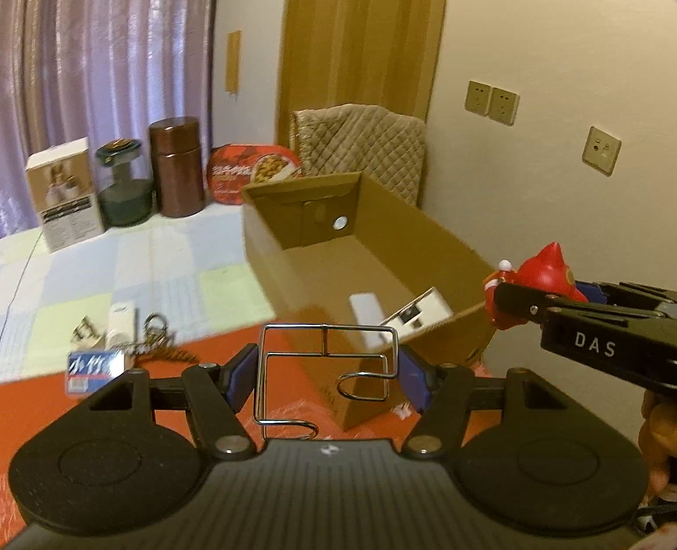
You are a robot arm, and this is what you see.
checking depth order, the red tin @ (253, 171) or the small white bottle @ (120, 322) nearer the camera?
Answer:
the small white bottle
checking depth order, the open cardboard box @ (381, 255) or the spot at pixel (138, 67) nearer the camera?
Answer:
the open cardboard box @ (381, 255)
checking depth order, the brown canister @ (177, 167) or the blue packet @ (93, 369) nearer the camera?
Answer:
the blue packet
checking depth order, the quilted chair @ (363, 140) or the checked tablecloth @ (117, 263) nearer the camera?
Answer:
the checked tablecloth
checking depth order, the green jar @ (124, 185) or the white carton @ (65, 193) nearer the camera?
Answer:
the white carton
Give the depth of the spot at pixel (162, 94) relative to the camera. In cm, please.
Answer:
110.3 cm
